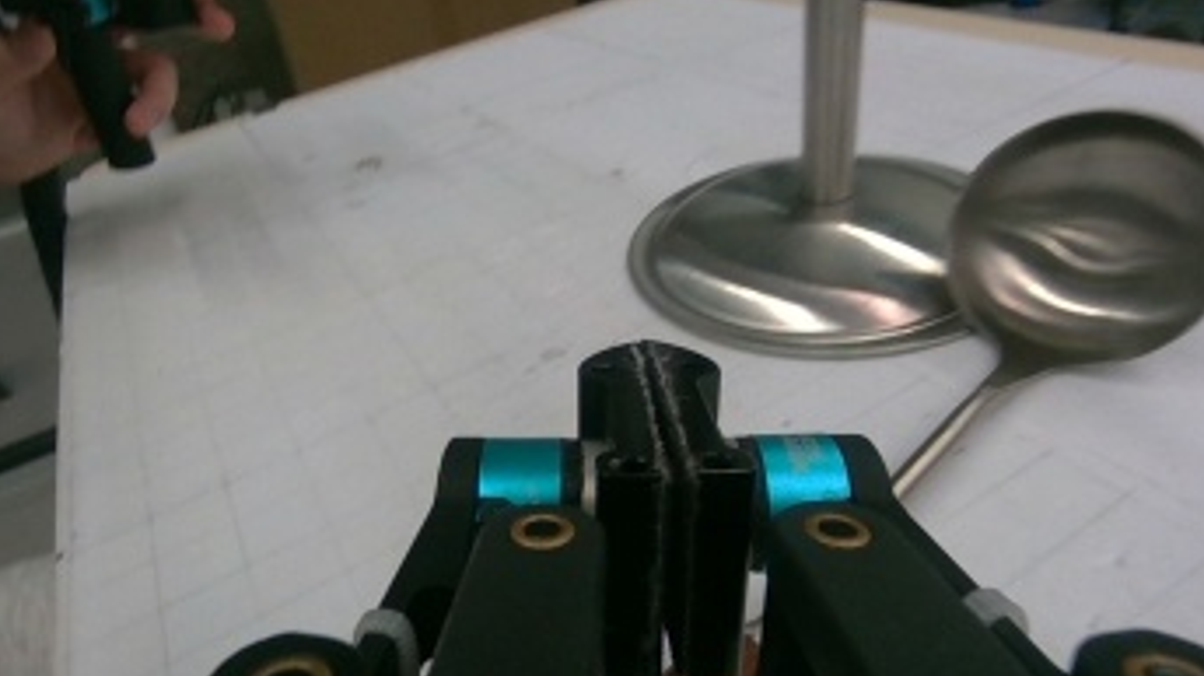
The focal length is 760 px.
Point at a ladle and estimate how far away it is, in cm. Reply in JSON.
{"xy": [1097, 222], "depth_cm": 20.6}
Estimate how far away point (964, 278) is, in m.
0.226
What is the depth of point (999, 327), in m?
0.220
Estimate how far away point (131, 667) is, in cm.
19.0
